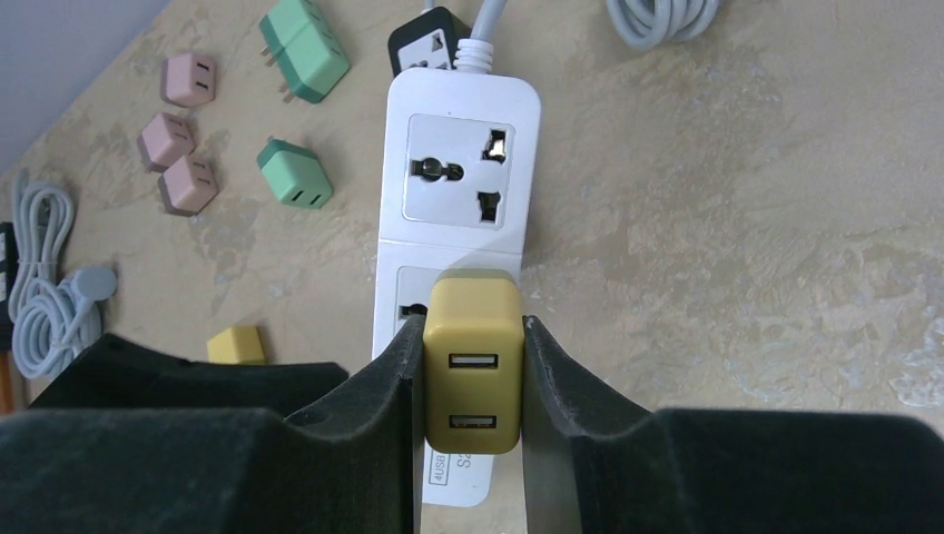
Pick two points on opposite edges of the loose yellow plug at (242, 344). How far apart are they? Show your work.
Real size ~ 4.7 cm
Edges: (206, 344), (262, 344)
Size in pixels = 262 - 206 = 56 px
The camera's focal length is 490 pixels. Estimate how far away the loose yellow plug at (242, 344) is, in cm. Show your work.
Depth = focal length * real size / size in pixels = 490 * 4.7 / 56 = 41.1 cm
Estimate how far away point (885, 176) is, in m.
0.224
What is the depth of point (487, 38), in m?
0.168
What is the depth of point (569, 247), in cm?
29.3
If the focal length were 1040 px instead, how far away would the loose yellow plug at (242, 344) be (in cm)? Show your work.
Depth = focal length * real size / size in pixels = 1040 * 4.7 / 56 = 87.3 cm
